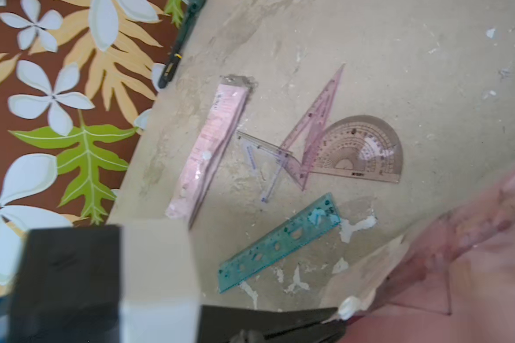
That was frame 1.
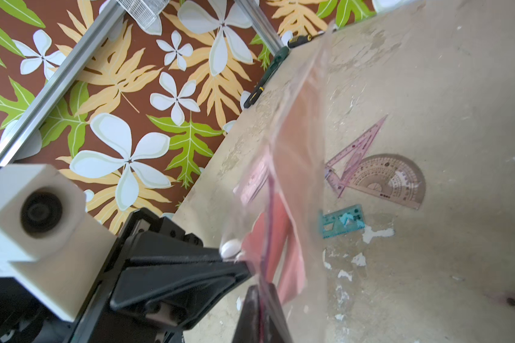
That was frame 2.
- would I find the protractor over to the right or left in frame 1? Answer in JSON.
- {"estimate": "right"}
